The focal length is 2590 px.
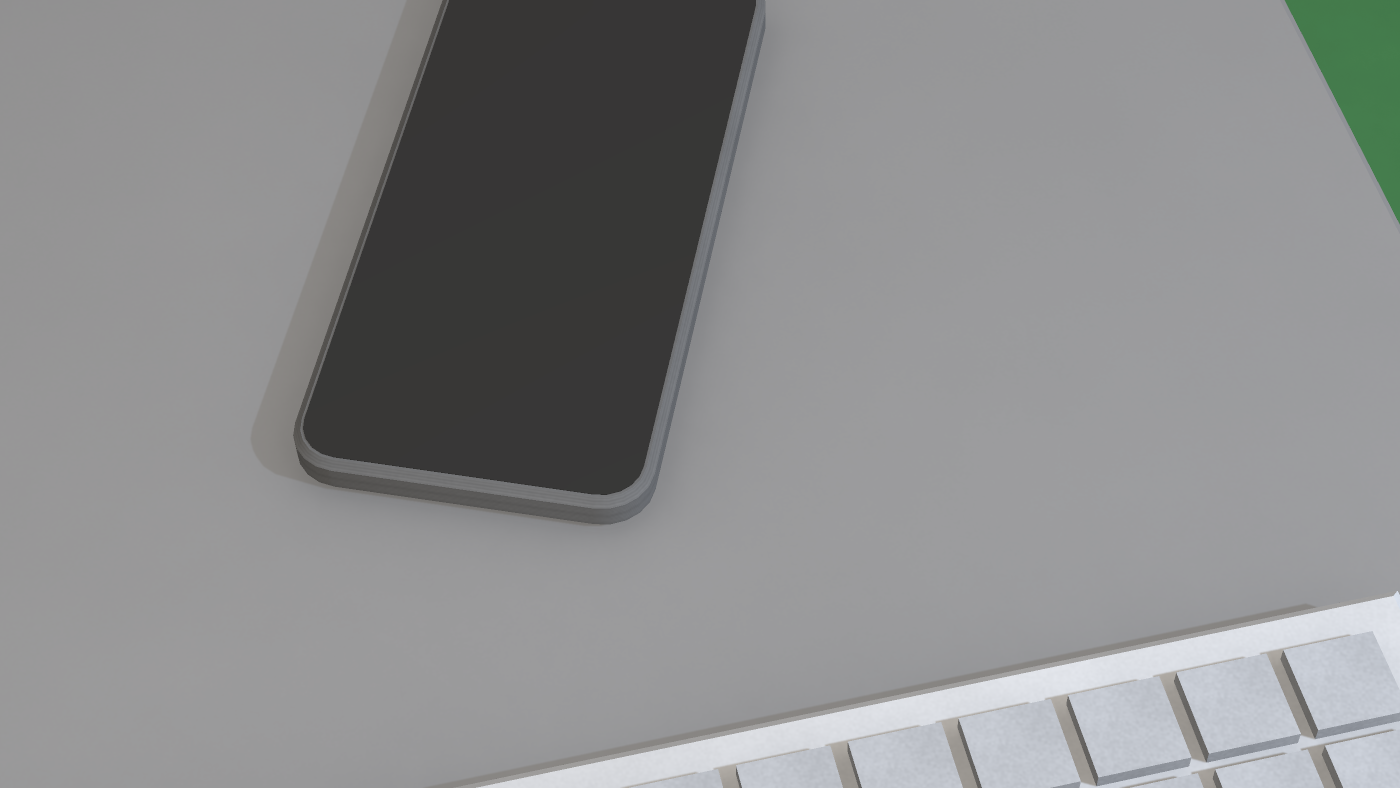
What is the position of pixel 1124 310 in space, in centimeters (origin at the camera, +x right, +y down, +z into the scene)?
(8.3, -1.6, 50.4)

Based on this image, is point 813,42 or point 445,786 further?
point 813,42

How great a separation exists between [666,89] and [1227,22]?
0.402 ft

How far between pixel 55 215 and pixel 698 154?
0.131 metres

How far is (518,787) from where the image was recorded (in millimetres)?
426

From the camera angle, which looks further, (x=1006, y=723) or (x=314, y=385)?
(x=314, y=385)

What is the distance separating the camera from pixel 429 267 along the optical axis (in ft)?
1.648

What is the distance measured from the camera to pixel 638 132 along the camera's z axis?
523mm

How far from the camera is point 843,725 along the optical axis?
0.432m

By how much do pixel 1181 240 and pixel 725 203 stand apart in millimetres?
91

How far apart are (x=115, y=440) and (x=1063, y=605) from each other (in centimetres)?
17.9

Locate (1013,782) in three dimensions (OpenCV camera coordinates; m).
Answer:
(0.051, 0.063, 0.422)

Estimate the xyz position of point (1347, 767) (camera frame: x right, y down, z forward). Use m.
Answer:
(0.106, 0.061, 0.423)

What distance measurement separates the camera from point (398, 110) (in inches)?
21.24

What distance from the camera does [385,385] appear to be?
485mm

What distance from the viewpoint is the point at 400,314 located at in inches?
19.49

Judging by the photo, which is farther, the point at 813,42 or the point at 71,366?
the point at 813,42

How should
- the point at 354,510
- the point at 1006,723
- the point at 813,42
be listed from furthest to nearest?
1. the point at 813,42
2. the point at 354,510
3. the point at 1006,723

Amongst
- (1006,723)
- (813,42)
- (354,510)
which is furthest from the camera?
(813,42)

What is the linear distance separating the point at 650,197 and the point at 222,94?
98 mm

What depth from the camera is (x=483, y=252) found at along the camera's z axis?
50.4 cm

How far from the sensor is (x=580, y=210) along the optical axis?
511 millimetres

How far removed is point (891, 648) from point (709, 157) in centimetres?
11.6
